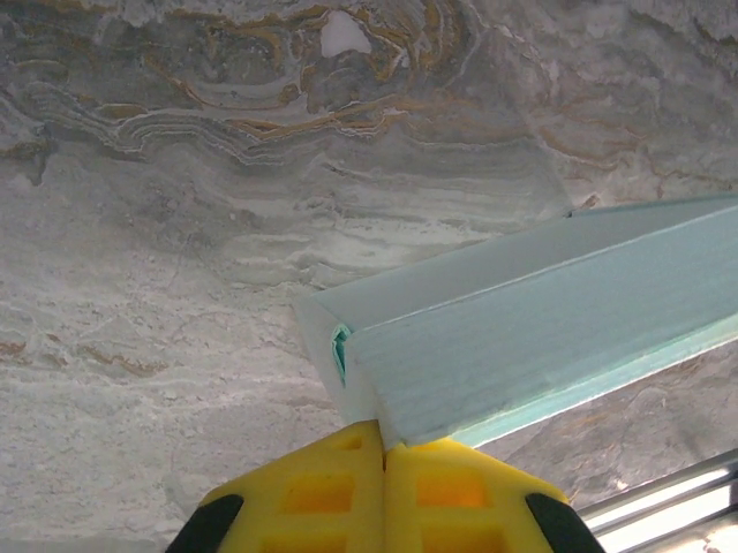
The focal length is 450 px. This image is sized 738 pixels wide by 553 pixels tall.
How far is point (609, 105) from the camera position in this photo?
9.12 inches

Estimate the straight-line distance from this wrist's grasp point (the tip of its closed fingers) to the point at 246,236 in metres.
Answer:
0.130

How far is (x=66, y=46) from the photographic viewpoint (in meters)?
0.165

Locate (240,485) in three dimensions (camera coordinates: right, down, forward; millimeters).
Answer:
(-20, 31, 66)

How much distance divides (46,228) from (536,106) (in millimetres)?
223

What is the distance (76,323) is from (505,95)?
0.217m

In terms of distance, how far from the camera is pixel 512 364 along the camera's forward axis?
0.276 ft

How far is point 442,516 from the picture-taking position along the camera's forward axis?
0.190 feet

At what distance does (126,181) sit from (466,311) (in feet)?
0.498

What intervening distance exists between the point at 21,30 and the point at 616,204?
27.7 centimetres

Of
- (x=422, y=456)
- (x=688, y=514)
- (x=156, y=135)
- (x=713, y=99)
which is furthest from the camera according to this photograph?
(x=688, y=514)

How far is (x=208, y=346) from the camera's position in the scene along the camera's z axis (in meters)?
0.203

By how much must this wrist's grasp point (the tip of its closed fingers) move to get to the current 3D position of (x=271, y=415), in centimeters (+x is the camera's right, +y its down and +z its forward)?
(-5.1, 3.2, 12.6)

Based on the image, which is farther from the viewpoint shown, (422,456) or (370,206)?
(370,206)

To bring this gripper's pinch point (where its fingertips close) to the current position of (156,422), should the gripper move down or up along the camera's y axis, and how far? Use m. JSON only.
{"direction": "down", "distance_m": 0.031}

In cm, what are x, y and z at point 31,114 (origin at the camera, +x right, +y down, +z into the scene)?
(-12.8, -6.1, 16.7)

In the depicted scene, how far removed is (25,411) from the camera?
0.189 metres

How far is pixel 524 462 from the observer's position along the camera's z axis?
0.884 ft

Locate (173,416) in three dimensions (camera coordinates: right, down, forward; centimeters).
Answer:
(-9.2, 6.4, 20.6)

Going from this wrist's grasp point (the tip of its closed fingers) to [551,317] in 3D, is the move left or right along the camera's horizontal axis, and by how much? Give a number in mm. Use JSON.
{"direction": "right", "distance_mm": 36}

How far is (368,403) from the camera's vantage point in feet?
0.292

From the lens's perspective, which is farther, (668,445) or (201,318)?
(668,445)

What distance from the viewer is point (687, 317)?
9.2 centimetres

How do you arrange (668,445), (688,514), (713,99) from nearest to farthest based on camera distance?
(713,99) → (668,445) → (688,514)

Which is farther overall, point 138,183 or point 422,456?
point 138,183

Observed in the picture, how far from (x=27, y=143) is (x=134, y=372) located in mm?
100

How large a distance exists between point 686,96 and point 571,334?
0.753 ft
